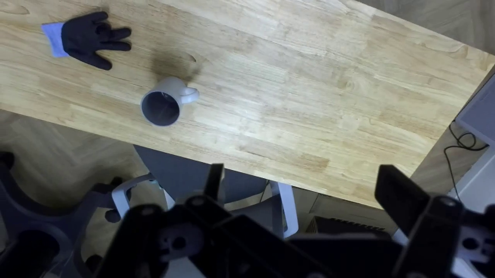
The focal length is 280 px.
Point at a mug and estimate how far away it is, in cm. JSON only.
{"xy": [171, 94], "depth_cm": 58.8}
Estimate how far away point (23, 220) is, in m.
1.46
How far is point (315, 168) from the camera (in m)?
0.83
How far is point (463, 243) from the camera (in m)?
0.12
